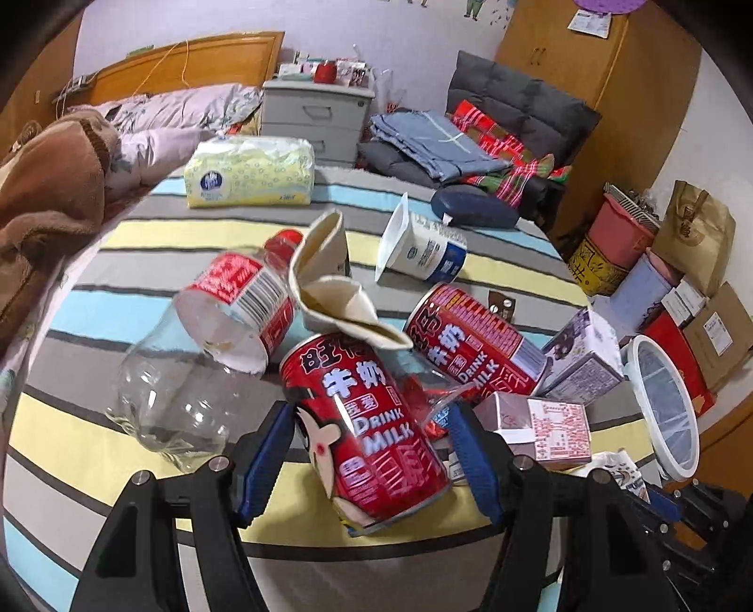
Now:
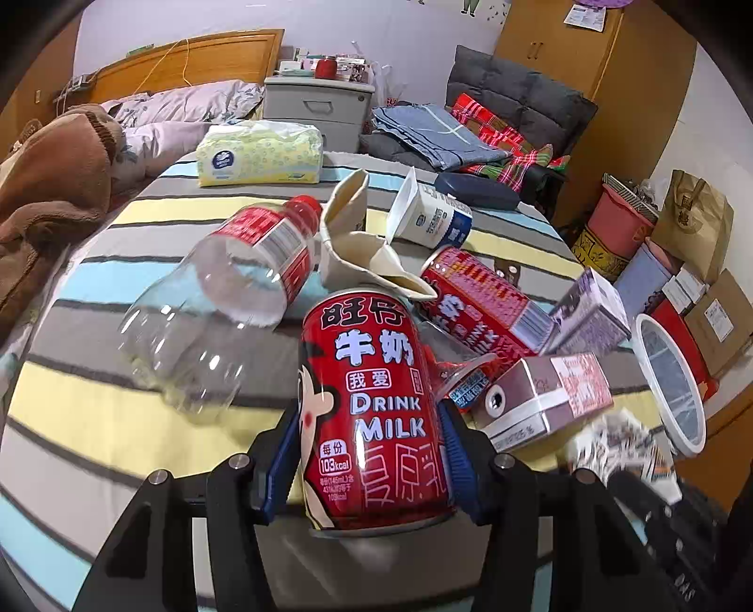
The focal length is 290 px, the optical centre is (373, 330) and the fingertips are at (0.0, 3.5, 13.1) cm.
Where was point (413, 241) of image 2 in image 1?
[404, 272]
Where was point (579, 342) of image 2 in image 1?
[569, 386]
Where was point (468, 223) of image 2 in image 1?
[462, 255]
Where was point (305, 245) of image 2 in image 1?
[286, 294]
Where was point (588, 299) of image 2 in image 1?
[582, 344]
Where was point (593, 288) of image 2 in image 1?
[588, 332]
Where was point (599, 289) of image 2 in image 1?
[594, 332]
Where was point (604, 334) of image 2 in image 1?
[595, 381]
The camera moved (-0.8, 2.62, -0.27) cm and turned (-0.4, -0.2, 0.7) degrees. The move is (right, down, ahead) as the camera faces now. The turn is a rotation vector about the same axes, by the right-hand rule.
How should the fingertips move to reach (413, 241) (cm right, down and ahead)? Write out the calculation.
Same point in image 1: (404, 272)
Lens distortion: too large to triangulate
Depth by eye: about 23.2 cm
Right of the camera: about 3.3 cm
Down from the camera: about -7.4 cm
From the fingertips = (right, down, depth) - fingertips = (3.3, -7.4, 23.2) - (0.0, 3.5, 13.1) = (3.3, -10.9, 10.1) cm
Between the fingers? no
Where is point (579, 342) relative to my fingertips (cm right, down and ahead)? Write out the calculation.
Same point in image 1: (569, 386)
Lens distortion: too large to triangulate
Depth by eye: about 15.6 cm
Right of the camera: about 13.6 cm
Down from the camera: about 0.8 cm
From the fingertips = (right, down, depth) - fingertips = (13.6, 0.8, 15.6) - (0.0, 3.5, 13.1) = (13.6, -2.7, 2.5) cm
Between the fingers? no
